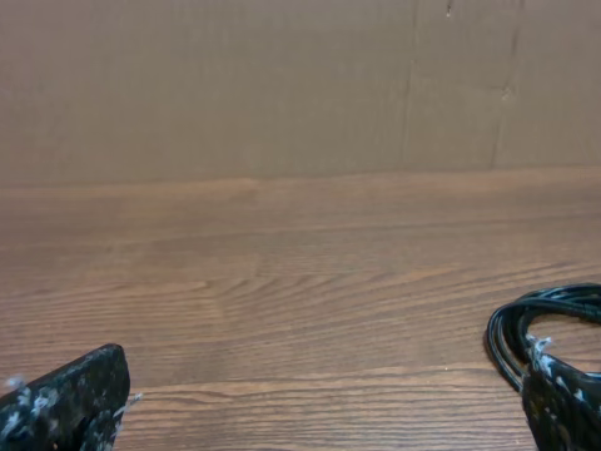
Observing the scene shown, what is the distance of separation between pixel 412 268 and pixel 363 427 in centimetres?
18.4

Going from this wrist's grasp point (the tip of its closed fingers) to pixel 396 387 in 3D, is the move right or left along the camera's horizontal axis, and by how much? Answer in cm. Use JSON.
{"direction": "right", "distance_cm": 6.2}

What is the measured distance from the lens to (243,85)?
562 millimetres

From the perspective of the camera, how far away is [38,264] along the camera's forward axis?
1.468 ft

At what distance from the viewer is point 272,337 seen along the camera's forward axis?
1.095 ft

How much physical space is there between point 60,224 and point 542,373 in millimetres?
562

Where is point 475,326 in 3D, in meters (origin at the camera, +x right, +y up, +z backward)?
(0.146, -0.084, -0.329)

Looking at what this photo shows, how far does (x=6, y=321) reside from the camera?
37.2cm

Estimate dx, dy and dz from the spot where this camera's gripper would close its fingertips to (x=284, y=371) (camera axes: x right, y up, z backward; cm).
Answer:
(-1.8, -7.4, -20.9)

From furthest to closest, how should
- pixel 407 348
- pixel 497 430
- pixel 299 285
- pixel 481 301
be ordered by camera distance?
pixel 299 285 > pixel 481 301 > pixel 407 348 > pixel 497 430

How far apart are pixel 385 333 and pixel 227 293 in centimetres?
15.1

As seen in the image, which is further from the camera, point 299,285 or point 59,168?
point 59,168

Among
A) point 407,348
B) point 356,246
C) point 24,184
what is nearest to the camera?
point 407,348

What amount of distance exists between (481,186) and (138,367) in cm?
48.2

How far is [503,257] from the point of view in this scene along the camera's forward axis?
409 mm

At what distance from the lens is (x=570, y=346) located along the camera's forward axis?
0.302 metres

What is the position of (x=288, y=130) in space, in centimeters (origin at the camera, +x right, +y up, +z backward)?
(-1.6, 13.7, -59.3)

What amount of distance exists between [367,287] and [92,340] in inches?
9.43

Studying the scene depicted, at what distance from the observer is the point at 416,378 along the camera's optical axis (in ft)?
0.945

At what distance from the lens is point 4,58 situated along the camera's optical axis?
21.49 inches

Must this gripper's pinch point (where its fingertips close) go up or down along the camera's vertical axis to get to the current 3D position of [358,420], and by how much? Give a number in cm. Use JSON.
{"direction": "down", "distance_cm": 9.4}

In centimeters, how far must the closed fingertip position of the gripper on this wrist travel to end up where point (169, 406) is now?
23.0

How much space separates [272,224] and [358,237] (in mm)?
107

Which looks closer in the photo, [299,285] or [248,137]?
[299,285]

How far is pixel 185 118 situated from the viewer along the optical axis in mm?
584

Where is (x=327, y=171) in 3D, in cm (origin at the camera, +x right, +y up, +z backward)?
(4.2, 8.3, -62.3)

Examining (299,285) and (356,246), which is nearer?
(299,285)
